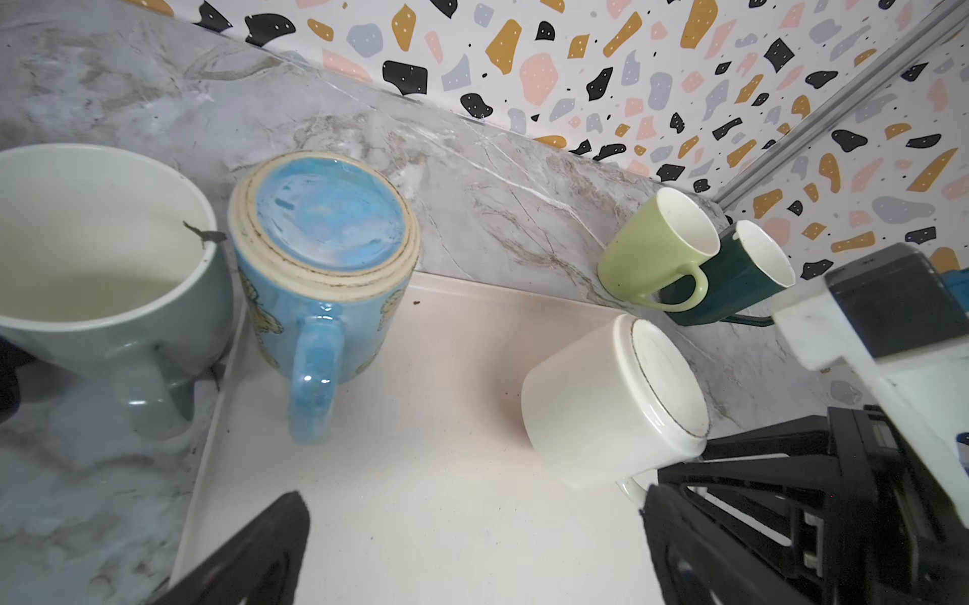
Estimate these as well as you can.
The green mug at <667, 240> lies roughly 32 centimetres from the fingertips.
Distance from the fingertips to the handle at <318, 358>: 9 centimetres.
